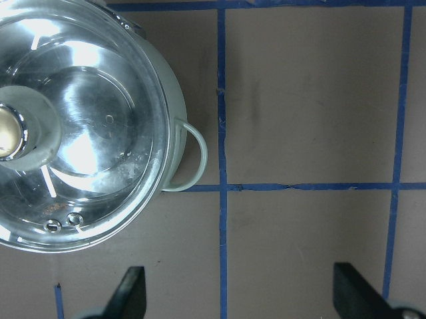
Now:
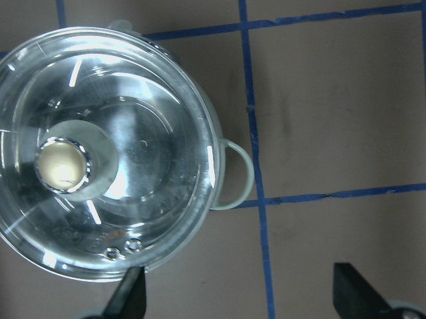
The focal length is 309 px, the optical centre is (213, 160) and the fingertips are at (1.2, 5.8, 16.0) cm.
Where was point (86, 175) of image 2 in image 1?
[23, 144]
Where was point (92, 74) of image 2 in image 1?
[52, 41]
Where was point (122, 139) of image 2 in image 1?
[83, 110]
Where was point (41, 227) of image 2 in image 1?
out of view
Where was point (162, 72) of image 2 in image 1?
[119, 44]
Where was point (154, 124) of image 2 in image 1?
[117, 98]
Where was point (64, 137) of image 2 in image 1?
[3, 103]
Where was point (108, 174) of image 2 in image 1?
[49, 145]
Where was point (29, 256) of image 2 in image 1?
out of view
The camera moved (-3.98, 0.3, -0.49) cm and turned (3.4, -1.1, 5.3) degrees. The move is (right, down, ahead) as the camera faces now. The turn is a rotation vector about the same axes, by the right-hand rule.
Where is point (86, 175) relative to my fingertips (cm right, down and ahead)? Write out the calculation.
In image 1: (23, 144)
Lens distortion: small
With the camera's turn undone = (23, 144) rotated by (-3.4, 1.1, -5.3) degrees = (31, 180)
Shift in x = 31 - 86 = -55 px
Pixels from centre = 31 - 213 = -182 px
Depth = (focal length * move right - pixels from centre * move ahead) / shift = (309 * (-3.98) - (-182) * (-0.49)) / (-55) = (-1229.82 - 89.18) / (-55) = -1319 / (-55) = 24.0 cm
Right of the camera = (x - centre x) * depth / focal length = (86 - 213) * 24.0 / 309 = -9.9 cm
Down from the camera = (y - centre y) * depth / focal length = (175 - 160) * 24.0 / 309 = 1.2 cm
Offset = (right, down, depth) - fingertips = (-9.9, 1.2, 24.0) - (1.2, 5.8, 16.0) = (-11.1, -4.6, 8.0) cm
Between the fingers? no
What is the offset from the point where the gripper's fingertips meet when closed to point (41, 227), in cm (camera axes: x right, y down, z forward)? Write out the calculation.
In image 1: out of view, so can't triangulate
Estimated depth ≈ 31.0 cm
Right of the camera = (x - centre x) * depth / focal length = (41 - 213) * 31.0 / 309 = -17.3 cm
Down from the camera = (y - centre y) * depth / focal length = (227 - 160) * 31.0 / 309 = 6.7 cm
Offset = (right, down, depth) - fingertips = (-17.3, 6.7, 31.0) - (1.2, 5.8, 16.0) = (-18.5, 0.9, 15.0) cm
Between the fingers? no
